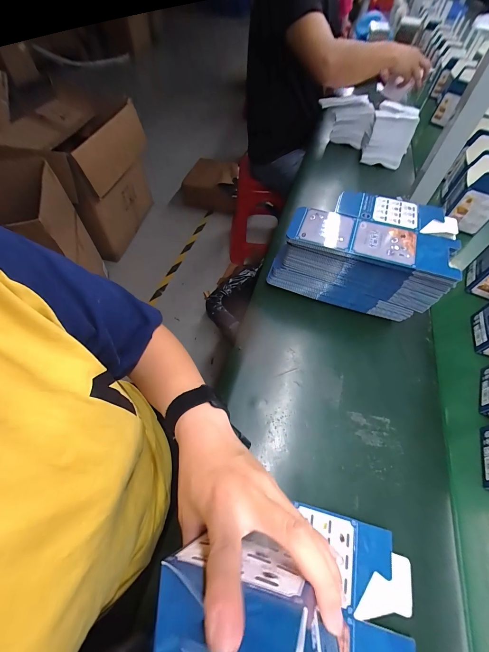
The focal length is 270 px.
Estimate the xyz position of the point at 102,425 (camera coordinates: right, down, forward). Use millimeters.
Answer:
(-113, 80, 213)

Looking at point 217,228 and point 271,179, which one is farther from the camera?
point 217,228

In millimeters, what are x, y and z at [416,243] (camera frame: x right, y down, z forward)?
(246, -118, 380)

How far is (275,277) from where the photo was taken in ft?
1.56

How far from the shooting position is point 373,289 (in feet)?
1.37

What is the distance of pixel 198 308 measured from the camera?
1494mm

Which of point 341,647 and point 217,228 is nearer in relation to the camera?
point 341,647

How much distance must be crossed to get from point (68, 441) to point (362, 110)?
0.94 metres

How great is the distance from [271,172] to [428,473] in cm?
107.1

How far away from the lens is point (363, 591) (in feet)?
0.89

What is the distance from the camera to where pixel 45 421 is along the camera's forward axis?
0.18 metres

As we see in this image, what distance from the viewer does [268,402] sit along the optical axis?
0.38 metres

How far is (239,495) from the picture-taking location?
0.18 meters

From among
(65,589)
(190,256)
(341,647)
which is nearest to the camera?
(65,589)

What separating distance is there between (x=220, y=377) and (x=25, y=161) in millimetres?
1273

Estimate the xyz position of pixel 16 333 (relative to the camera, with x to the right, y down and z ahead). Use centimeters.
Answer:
(-15.4, 0.5, 17.9)

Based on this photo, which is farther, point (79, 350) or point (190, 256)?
point (190, 256)

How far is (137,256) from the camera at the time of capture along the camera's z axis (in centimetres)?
141.5

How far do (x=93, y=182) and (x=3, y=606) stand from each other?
1437mm

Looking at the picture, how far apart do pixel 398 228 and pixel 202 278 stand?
1.13 m

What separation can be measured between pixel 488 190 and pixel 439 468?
1.733ft

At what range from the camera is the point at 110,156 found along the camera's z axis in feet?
3.71

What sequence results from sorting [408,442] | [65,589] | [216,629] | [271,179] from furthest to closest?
1. [271,179]
2. [408,442]
3. [65,589]
4. [216,629]
